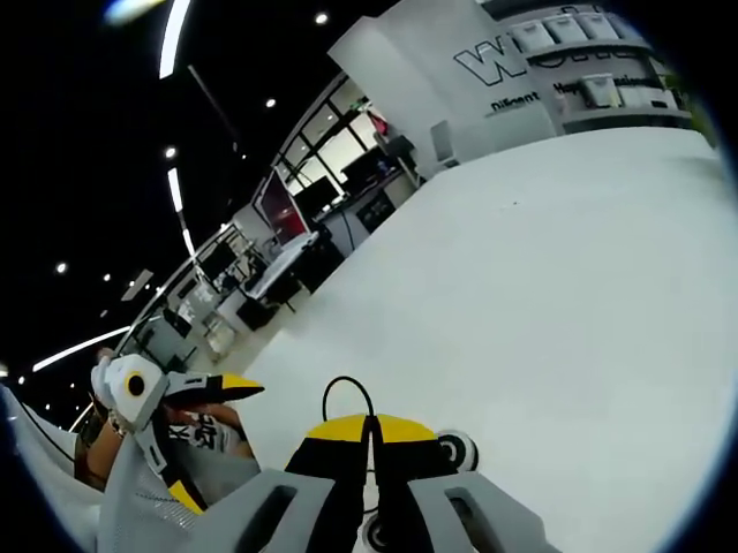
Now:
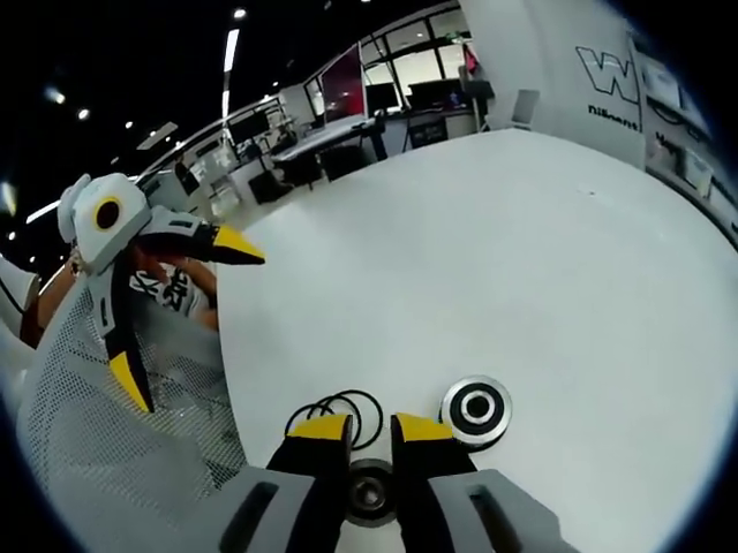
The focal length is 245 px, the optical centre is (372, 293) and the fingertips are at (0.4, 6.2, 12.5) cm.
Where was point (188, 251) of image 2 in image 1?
[206, 399]
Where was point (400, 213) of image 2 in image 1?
[367, 314]
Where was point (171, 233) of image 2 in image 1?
[188, 389]
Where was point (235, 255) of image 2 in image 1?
[243, 390]
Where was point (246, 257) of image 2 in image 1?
[252, 389]
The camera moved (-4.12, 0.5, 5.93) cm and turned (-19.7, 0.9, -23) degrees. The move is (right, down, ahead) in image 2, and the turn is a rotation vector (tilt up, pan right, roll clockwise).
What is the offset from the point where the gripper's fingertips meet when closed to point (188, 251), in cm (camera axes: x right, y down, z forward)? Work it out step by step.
Match in image 1: (206, 399)
Lens distortion: too large to triangulate
Estimated depth ≈ 16.6 cm
Right of the camera ≈ -16.0 cm
Down from the camera ≈ -3.7 cm
From the fingertips = (right, down, depth) - fingertips = (-16.0, -3.7, 16.6) - (0.4, 6.2, 12.5) = (-16.4, -9.9, 4.1) cm
Between the fingers? no
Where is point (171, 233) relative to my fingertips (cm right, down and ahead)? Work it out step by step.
Match in image 1: (188, 389)
Lens distortion: too large to triangulate
Estimated depth ≈ 15.1 cm
Right of the camera ≈ -17.1 cm
Down from the camera ≈ -5.2 cm
From the fingertips = (right, down, depth) - fingertips = (-17.1, -5.2, 15.1) - (0.4, 6.2, 12.5) = (-17.5, -11.4, 2.6) cm
Between the fingers? no
